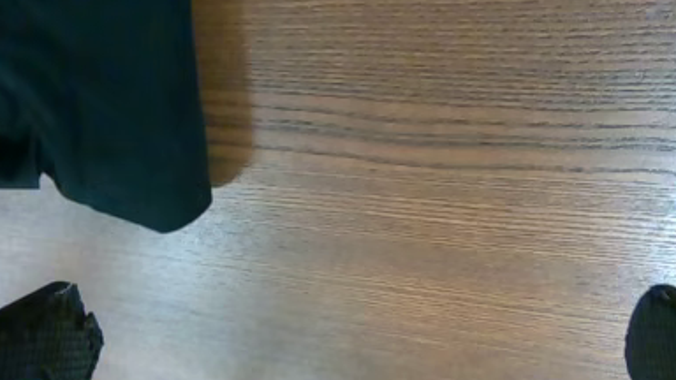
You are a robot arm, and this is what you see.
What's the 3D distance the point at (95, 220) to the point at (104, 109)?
about 106 mm

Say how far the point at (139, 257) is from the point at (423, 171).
about 183 mm

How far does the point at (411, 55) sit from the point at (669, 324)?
about 147 mm

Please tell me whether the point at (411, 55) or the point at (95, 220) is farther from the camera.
the point at (95, 220)

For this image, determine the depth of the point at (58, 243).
about 354 mm

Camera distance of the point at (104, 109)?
about 245 mm

